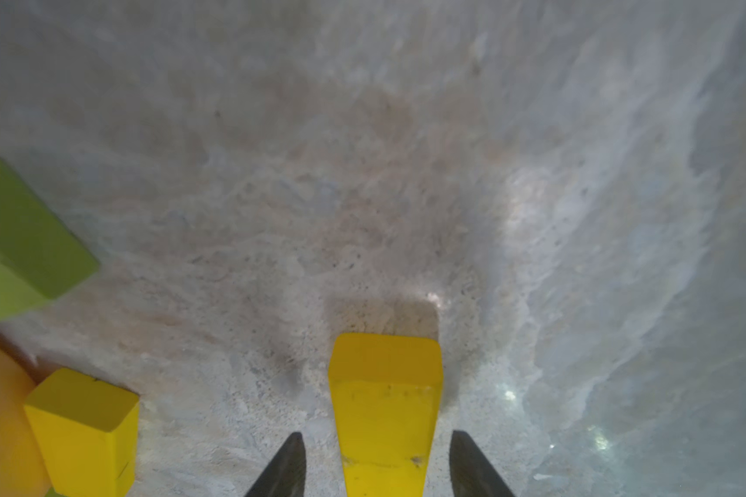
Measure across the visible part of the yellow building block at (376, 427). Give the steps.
Actual size ≈ 2.7 cm
Endpoints: (336, 424), (433, 432)
Apparent size = √((433 - 336)² + (432 - 424)²) = 97 px
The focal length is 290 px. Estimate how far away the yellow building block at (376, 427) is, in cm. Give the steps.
Distance from the camera = focal length · actual size / apparent size = 290 · 2.7 / 97 = 8.1 cm
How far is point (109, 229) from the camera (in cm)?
7.4
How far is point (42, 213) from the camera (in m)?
0.071
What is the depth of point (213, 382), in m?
0.108
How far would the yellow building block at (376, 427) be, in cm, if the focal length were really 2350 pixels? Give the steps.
Distance from the camera = focal length · actual size / apparent size = 2350 · 2.7 / 97 = 65.4 cm
